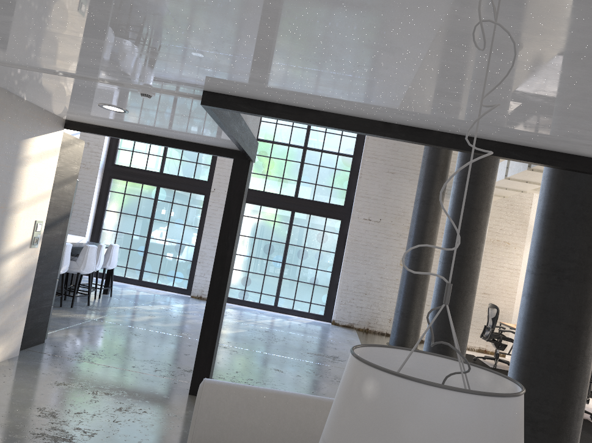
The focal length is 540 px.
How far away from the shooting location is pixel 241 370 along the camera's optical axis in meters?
6.12

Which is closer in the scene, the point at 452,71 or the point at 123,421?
the point at 452,71

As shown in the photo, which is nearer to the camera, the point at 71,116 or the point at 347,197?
the point at 71,116

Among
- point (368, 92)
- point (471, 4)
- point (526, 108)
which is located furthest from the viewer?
point (368, 92)

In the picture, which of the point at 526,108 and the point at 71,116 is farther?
the point at 71,116

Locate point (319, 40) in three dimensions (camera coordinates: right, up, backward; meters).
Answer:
(0.09, 0.68, -2.04)

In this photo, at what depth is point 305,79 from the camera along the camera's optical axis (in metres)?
2.54

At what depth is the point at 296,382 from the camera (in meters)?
6.02

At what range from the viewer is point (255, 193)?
463 inches

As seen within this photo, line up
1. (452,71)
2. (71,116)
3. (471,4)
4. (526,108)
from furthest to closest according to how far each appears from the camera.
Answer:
1. (71,116)
2. (526,108)
3. (452,71)
4. (471,4)

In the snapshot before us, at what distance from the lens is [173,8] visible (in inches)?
78.7

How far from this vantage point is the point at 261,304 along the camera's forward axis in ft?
38.1

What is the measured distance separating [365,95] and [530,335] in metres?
2.25

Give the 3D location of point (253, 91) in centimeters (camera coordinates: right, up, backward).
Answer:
(-23, 70, -292)

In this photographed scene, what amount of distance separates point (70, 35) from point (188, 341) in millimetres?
5186

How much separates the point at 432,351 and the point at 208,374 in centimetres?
315

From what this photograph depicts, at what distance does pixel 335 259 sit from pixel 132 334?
18.1ft

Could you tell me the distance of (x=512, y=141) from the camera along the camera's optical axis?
2941 millimetres

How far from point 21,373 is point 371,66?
13.4 feet

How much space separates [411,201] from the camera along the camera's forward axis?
11.3m

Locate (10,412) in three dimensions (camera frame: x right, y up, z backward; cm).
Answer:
(-199, -133, -378)

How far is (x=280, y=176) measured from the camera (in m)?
11.8

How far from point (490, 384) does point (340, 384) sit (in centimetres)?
32
